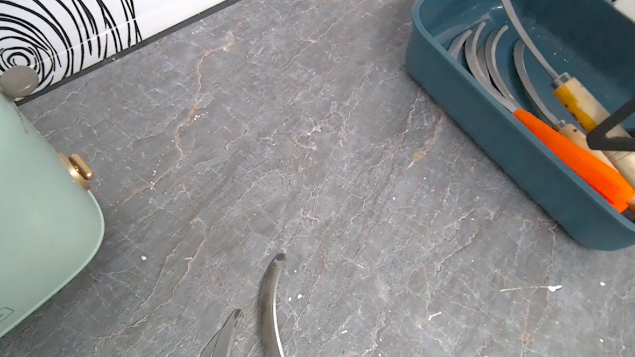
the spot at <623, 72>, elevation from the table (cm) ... 3
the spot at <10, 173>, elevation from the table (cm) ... 14
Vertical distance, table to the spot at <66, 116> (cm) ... 0
